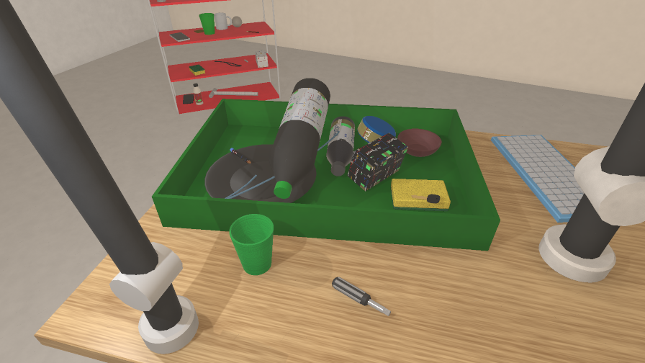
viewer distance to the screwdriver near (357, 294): 56.5 cm
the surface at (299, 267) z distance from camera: 62.9 cm
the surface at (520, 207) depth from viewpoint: 74.8 cm
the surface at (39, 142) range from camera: 33.2 cm
